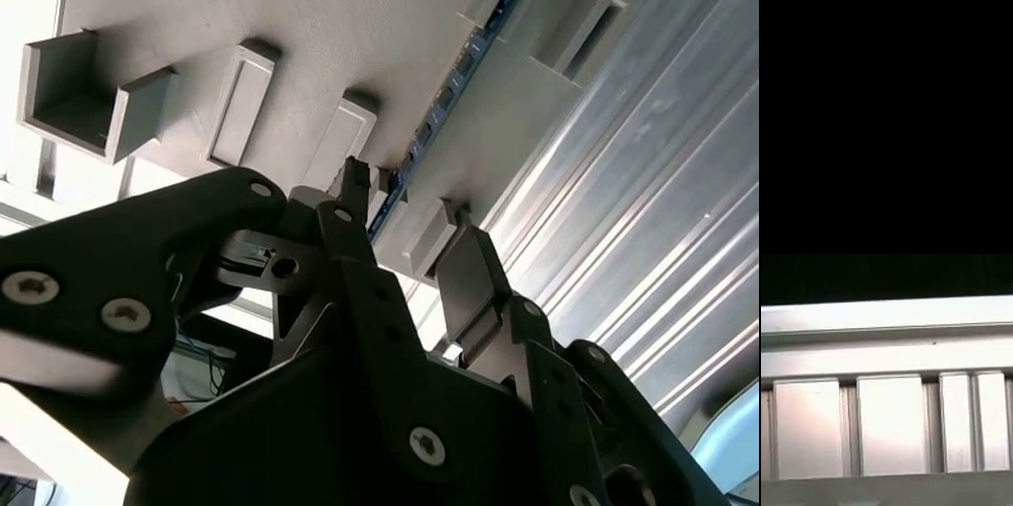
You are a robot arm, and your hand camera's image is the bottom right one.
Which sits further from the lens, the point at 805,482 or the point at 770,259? the point at 770,259
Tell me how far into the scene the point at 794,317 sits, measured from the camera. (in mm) 244 mm
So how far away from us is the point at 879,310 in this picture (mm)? 247 mm
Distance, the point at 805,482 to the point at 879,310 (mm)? 88 mm
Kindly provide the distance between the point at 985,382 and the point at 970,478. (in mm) 47 mm
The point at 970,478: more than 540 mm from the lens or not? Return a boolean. false
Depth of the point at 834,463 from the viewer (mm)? 233 mm
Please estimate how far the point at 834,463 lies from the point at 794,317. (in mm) 71 mm
